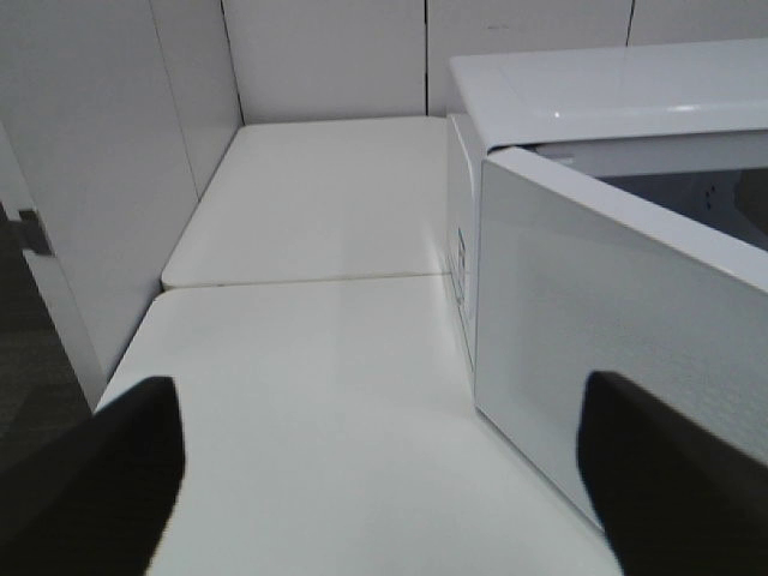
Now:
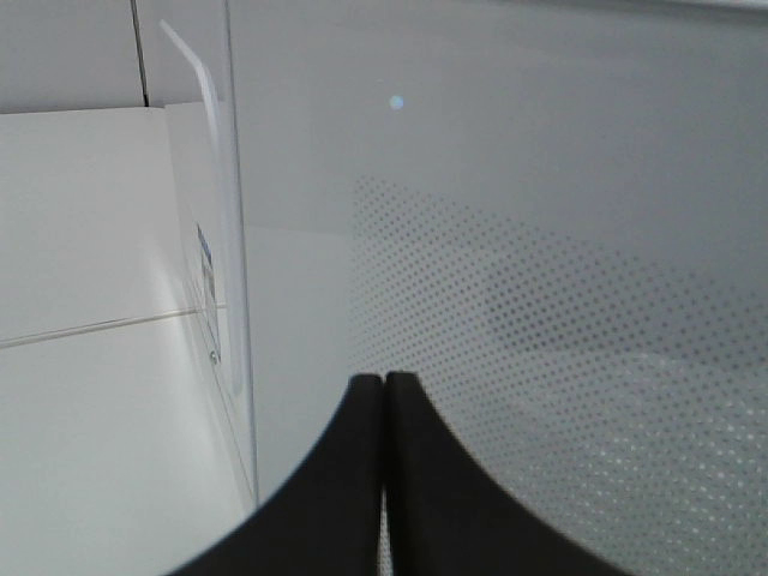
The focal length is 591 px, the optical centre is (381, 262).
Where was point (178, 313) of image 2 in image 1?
[441, 273]
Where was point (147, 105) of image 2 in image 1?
[427, 114]
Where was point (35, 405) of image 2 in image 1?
[370, 310]
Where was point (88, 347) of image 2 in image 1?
[393, 285]
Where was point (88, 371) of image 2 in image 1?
[394, 298]
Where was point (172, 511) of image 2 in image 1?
[433, 370]
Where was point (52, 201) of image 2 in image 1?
[370, 192]
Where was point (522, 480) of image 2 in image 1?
[569, 352]
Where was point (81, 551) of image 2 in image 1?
[393, 377]
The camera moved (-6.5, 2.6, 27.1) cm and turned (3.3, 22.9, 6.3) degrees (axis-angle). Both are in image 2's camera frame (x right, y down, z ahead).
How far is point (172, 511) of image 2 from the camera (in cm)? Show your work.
Same point in image 1: (433, 370)
Lens distortion: small
With the camera's turn undone = (433, 370) rotated by (-3.3, -22.9, -6.3) degrees = (205, 418)
Disparity in y = 418 - 511 = -93 px
Pixels from centre = 418 - 262 = 156 px
Depth = (focal length * move down - pixels from centre * move ahead) / disparity = (591 * 2.6 - 156 * 27.1) / (-93) = (1536.6 - 4227.6) / (-93) = -2691 / (-93) = 28.9 cm
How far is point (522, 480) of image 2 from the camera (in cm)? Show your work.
Same point in image 1: (569, 352)
Lens distortion: small
With the camera's turn undone = (569, 352) rotated by (-3.3, -22.9, -6.3) degrees = (338, 375)
Disparity in x = 338 - 522 = -184 px
Pixels from centre = 338 - 381 = -43 px
Depth = (focal length * move right - pixels from centre * move ahead) / disparity = (591 * (-6.5) - (-43) * 27.1) / (-184) = (-3841.5 - (-1165.3)) / (-184) = -2676.2 / (-184) = 14.5 cm
